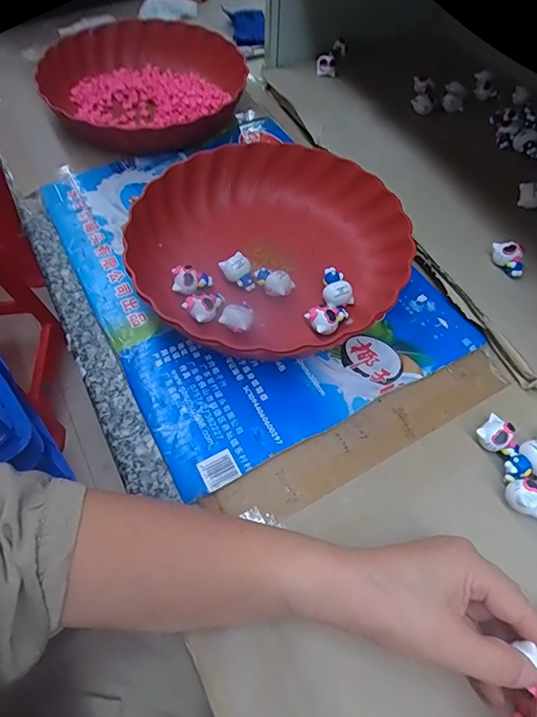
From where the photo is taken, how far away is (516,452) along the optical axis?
329mm

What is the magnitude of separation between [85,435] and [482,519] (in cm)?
119.3

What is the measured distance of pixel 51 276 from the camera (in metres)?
0.433

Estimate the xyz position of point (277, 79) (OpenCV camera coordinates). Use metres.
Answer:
(0.012, -0.380, 0.607)

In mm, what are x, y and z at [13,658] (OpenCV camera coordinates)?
(-143, 167, 248)

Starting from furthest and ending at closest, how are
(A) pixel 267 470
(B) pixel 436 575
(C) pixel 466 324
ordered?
(C) pixel 466 324, (A) pixel 267 470, (B) pixel 436 575

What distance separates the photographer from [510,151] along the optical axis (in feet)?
1.701

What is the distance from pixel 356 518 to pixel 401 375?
0.409 ft

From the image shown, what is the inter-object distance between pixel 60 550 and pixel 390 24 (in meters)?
0.764

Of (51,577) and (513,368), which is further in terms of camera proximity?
(513,368)

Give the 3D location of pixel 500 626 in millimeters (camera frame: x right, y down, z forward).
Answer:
(137, 158, 262)

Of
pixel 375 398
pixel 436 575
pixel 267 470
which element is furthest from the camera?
pixel 375 398

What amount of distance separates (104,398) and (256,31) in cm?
62.1

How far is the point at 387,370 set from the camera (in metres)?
0.374

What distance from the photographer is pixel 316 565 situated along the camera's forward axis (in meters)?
0.247

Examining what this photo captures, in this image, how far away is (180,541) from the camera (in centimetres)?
25.2

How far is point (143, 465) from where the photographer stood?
0.337 metres

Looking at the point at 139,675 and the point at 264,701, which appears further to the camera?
the point at 139,675

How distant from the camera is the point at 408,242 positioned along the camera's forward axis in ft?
1.260

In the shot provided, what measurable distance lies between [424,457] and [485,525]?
6.0 centimetres

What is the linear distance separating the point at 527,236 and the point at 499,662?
404mm

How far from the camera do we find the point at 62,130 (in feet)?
1.655

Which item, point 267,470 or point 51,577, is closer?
point 51,577
